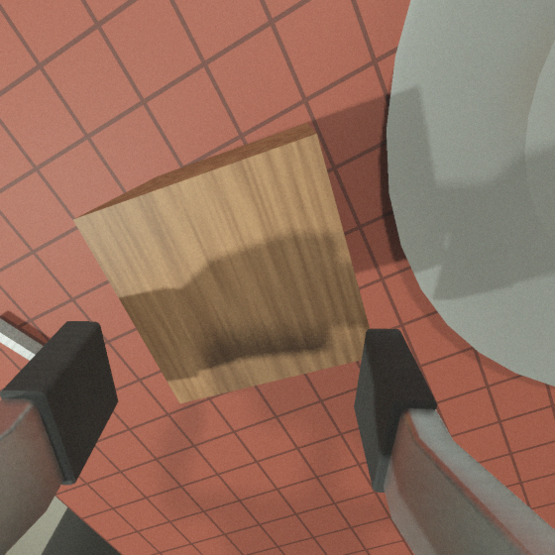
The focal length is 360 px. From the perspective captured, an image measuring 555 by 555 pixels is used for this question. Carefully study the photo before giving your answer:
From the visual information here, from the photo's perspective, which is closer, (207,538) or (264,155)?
(264,155)

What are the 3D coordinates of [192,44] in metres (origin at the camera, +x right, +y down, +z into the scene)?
(-0.027, -0.075, 0.117)

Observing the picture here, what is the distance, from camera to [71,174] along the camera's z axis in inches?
5.35

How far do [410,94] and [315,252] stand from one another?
63 millimetres

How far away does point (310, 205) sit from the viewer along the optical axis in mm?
80

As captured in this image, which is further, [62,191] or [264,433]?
[264,433]

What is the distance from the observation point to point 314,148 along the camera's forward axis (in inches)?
2.93

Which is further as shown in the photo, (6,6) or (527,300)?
(527,300)

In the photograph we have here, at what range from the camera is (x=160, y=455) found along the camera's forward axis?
0.651ft

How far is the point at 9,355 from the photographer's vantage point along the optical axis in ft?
0.568

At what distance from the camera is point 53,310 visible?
162mm

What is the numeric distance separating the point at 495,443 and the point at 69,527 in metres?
0.491

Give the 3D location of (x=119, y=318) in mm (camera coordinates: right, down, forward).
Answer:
(-70, 18, 162)

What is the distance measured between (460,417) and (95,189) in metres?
0.194

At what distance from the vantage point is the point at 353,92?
12.1 centimetres

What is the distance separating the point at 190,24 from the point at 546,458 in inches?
9.93

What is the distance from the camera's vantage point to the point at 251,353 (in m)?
0.097

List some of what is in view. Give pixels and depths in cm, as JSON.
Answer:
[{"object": "block", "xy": [235, 267], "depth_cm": 8.6}]
